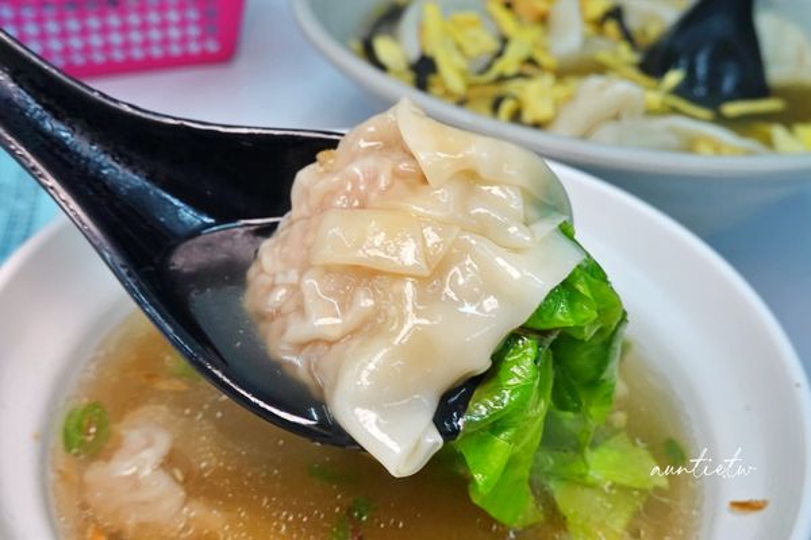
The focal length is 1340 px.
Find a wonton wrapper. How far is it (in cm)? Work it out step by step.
Location: (406, 272)
Opposite edges: (330, 409), (484, 139)
Size in the image = √((484 − 330)² + (409 − 139)²) = 311 px
Actual size ≈ 4.4 cm
Depth = focal length × actual size ÷ size in the image = 1340 × 4.4 ÷ 311 = 19.0 cm
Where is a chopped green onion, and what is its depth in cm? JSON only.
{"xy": [85, 429], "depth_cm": 21.1}
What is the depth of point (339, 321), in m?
0.190
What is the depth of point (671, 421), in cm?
21.8
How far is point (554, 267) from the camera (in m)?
0.185
